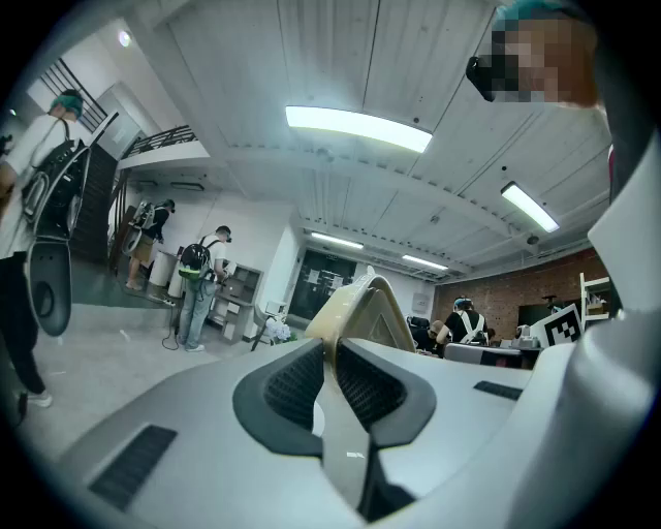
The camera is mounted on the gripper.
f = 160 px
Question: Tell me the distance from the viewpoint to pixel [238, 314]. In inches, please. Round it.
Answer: 93 in

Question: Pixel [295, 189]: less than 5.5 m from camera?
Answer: yes

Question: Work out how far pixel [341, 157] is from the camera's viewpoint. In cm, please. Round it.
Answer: 196 cm

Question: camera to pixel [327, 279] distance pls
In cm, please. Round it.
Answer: 539 cm

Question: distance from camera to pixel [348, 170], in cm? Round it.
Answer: 195 cm

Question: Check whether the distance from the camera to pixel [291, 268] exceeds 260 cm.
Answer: yes

